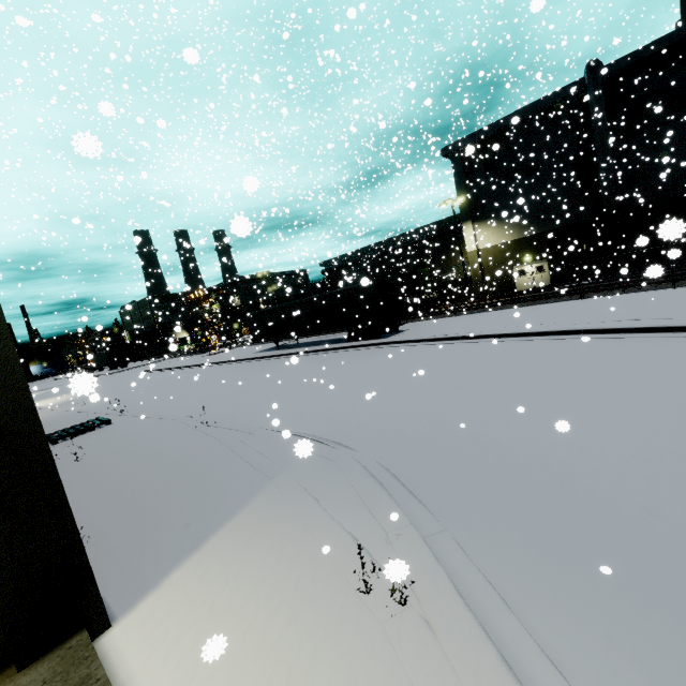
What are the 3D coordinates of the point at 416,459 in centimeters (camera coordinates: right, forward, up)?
(131, 614, -208)

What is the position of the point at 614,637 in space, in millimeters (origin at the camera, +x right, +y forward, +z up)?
(2132, 2691, -2309)

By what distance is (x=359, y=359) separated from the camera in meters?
17.5

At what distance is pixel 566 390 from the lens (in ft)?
25.1

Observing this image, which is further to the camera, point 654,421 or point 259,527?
point 654,421

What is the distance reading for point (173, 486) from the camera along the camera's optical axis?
6746 mm

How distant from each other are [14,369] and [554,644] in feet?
17.3

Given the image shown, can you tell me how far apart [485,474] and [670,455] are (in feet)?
7.97

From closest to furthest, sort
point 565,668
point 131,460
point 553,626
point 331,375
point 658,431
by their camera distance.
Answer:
point 565,668 < point 553,626 < point 658,431 < point 131,460 < point 331,375

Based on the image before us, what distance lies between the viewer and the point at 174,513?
5641 millimetres

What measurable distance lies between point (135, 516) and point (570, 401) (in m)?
8.53

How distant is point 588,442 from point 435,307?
29910mm

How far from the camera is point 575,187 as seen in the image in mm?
29531

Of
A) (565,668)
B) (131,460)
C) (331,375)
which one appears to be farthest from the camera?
(331,375)

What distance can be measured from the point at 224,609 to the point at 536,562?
10.6ft

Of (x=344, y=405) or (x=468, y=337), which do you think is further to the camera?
(x=468, y=337)

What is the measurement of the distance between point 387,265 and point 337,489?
139ft

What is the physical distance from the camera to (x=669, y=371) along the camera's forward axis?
743 centimetres

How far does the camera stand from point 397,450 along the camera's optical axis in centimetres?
664

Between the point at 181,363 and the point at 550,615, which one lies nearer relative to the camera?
the point at 550,615

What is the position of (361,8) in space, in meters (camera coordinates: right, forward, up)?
(0.48, 8.77, 8.56)

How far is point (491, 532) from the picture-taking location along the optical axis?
4051 mm

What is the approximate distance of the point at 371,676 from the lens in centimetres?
256
